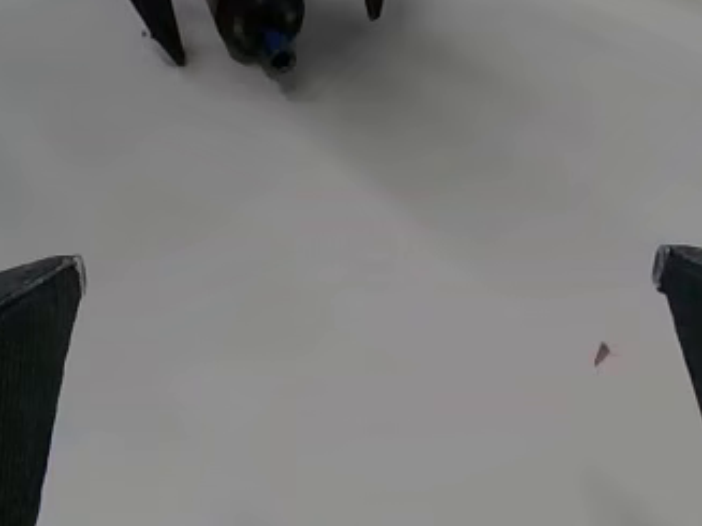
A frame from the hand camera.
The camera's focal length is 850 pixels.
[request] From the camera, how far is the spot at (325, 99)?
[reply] Somewhere near 29.1 centimeters.
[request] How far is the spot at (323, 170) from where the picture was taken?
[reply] 26.8 centimeters from the camera.
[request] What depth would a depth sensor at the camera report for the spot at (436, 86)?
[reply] Roughly 29.0 centimeters from the viewpoint.
